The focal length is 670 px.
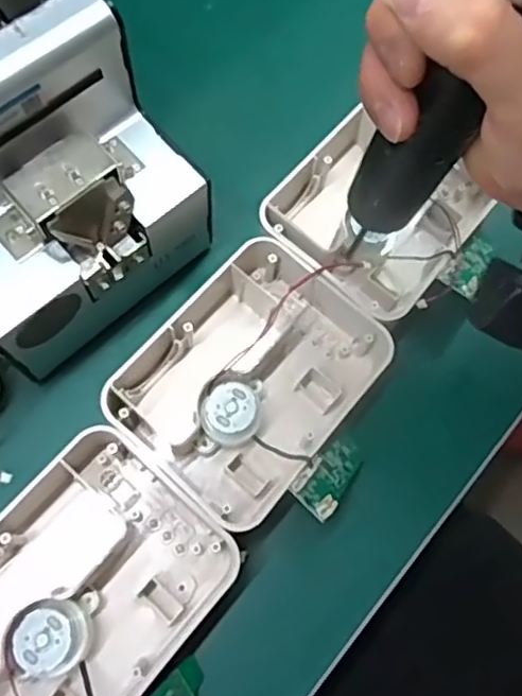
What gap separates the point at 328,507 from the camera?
31.7 cm

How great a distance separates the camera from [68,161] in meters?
0.292

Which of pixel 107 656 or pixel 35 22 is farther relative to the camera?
pixel 107 656

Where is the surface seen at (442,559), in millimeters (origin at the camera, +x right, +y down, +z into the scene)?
(130, 149, 492)

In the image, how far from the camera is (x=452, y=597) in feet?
1.588

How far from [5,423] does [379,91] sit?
10.12 inches

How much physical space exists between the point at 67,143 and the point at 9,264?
0.200 ft

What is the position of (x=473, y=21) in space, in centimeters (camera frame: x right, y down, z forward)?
(5.5, -8.5, 16.6)

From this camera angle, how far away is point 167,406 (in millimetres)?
364

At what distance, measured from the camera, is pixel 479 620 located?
47.6cm

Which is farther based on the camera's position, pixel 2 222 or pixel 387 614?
pixel 387 614

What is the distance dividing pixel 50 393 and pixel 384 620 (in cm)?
27.7

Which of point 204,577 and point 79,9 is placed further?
point 204,577

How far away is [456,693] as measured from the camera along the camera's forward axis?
46.3cm

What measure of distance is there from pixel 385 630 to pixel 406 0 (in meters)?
0.420

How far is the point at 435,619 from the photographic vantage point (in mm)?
481

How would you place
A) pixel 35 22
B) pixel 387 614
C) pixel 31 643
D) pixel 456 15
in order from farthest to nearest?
1. pixel 387 614
2. pixel 31 643
3. pixel 35 22
4. pixel 456 15

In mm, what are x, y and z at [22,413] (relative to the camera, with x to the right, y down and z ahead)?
(-127, 34, 367)

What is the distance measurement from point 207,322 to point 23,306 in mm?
109

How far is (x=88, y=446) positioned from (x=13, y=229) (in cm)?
12.2

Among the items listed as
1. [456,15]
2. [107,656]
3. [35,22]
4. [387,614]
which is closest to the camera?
[456,15]

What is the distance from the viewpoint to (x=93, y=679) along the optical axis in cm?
32.9

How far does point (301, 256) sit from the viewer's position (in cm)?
35.3
